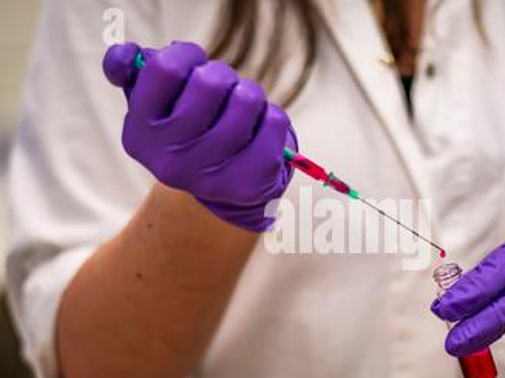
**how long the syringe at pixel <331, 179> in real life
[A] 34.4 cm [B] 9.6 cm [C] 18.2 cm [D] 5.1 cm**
[C] 18.2 cm

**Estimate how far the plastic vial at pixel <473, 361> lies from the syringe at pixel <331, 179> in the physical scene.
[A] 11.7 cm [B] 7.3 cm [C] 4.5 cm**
[A] 11.7 cm

